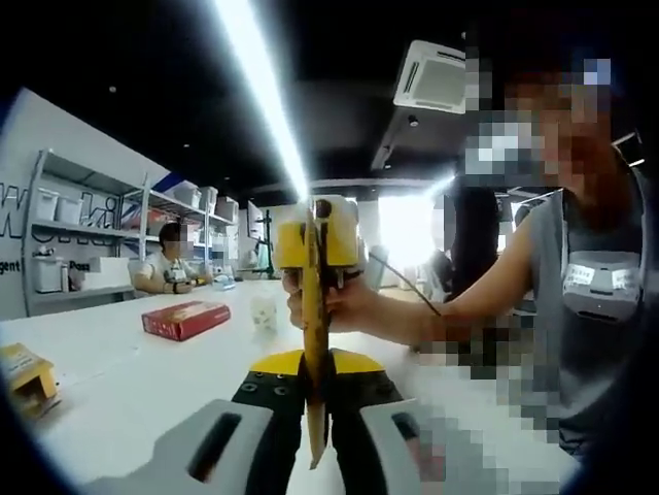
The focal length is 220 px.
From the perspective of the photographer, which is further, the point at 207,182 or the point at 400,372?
the point at 207,182

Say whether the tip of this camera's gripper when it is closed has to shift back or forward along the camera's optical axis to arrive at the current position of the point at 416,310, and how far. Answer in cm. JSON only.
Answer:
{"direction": "forward", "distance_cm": 16.2}

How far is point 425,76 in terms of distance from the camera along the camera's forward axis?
4.244 feet

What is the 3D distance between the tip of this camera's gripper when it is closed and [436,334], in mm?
251

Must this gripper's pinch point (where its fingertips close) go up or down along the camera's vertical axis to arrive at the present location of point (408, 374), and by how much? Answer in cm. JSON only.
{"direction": "down", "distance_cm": 13.0}

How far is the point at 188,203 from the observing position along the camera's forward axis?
9.546 ft

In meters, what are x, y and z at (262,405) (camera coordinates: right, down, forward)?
(-0.023, 0.054, 0.060)

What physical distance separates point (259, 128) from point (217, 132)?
2.010 ft

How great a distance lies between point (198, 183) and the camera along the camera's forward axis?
12.329 ft

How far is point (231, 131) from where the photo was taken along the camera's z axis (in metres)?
2.485

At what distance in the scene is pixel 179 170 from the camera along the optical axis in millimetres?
3083

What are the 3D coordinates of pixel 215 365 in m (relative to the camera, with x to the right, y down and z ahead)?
(-0.192, 0.197, 0.306)

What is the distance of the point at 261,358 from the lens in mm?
354

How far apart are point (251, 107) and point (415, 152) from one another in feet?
9.173

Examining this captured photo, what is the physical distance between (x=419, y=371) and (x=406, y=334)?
69 millimetres

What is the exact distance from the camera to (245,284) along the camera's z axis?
1.646 m

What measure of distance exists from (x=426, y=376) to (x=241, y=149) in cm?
358.4

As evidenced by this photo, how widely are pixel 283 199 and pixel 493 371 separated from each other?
5.450m

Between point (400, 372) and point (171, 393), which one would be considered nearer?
point (171, 393)

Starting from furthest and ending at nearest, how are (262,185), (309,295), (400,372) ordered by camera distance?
(262,185) → (400,372) → (309,295)

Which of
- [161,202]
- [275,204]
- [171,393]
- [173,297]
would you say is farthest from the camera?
[275,204]

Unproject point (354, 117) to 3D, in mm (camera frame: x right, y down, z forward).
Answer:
(378, -1802, 2528)

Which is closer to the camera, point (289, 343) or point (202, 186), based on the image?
point (289, 343)

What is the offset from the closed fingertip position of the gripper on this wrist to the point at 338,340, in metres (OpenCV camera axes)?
(0.028, 0.143, 0.321)

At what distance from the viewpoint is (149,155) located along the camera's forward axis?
2338mm

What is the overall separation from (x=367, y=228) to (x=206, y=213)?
3575mm

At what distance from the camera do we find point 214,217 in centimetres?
347.6
